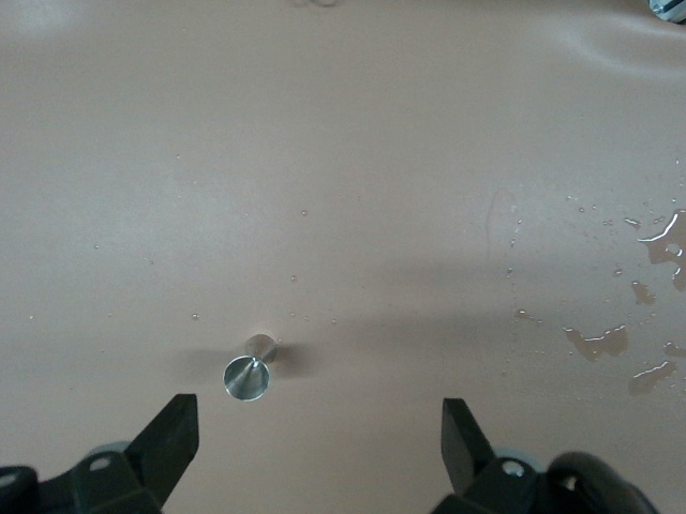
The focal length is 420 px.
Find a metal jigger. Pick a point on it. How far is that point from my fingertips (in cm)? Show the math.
Where the fingertips would meet: at (320, 418), depth ≈ 16.4 cm
Metal jigger: at (247, 375), depth ≈ 43.4 cm
Forward = object depth - fingertip depth = 43.4 - 16.4 = 27.0 cm
Right of the fingertips ≈ -9.4 cm
Down from the fingertips ≈ 5.7 cm
Total distance = √(forward² + right² + down²) = √(27.0² + (-9.4)² + 5.7²) = 29.2 cm
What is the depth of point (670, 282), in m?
0.580
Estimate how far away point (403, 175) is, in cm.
54.7
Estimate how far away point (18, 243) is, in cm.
51.8
